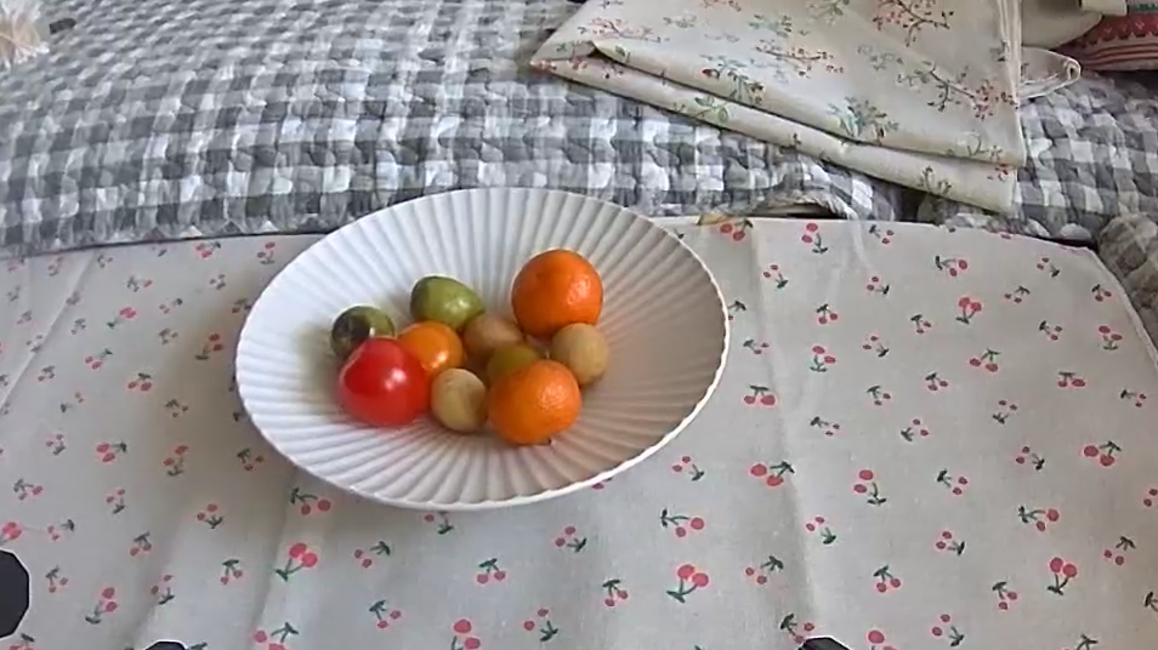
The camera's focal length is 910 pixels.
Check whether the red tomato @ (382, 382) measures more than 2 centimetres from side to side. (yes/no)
Yes
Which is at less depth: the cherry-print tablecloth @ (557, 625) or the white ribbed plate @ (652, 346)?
The cherry-print tablecloth is nearer.
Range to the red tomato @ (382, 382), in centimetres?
It's roughly 37.1 centimetres from the lens.
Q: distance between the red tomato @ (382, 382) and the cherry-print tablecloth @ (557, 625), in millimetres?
Around 122 millimetres, point to point.
